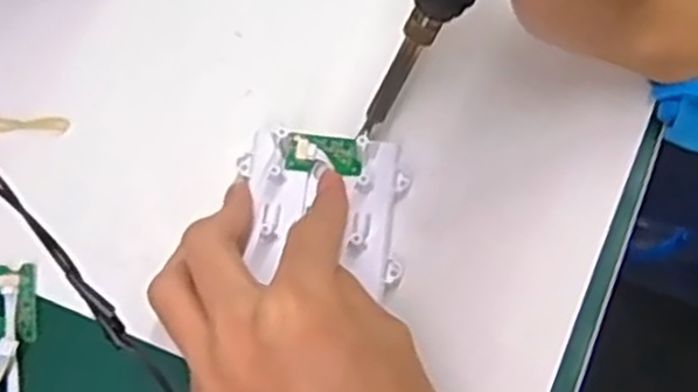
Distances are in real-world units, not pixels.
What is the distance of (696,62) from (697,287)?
0.52 metres

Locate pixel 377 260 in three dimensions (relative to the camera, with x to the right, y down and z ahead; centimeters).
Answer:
(1.1, 2.6, 33.5)

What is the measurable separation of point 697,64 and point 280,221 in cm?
17.7

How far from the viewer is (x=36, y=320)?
341 mm

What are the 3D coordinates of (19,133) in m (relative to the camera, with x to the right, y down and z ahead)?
(-0.137, -0.026, 0.365)

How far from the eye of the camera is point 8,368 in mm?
329

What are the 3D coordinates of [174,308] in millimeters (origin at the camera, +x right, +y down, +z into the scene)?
(-60, 39, 295)

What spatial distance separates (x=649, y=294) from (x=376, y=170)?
54.8 centimetres

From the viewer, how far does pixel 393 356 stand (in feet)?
0.91

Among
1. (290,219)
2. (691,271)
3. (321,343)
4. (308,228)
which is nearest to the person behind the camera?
(321,343)

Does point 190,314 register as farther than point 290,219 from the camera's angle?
No

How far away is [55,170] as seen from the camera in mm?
362

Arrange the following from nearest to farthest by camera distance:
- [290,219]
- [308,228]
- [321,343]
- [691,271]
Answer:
1. [321,343]
2. [308,228]
3. [290,219]
4. [691,271]

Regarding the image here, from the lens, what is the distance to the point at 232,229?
0.32 meters

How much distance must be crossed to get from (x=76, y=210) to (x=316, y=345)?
14.4cm

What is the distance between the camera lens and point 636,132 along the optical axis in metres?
0.35

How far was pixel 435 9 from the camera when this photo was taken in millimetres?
293

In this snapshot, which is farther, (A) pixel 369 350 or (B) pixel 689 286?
(B) pixel 689 286

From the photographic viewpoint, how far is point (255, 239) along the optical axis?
1.098ft

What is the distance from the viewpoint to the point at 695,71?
33.1 centimetres

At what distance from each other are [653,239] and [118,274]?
1.854 feet

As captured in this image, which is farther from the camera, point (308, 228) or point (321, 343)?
point (308, 228)

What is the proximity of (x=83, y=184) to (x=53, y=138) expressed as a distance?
0.02 metres
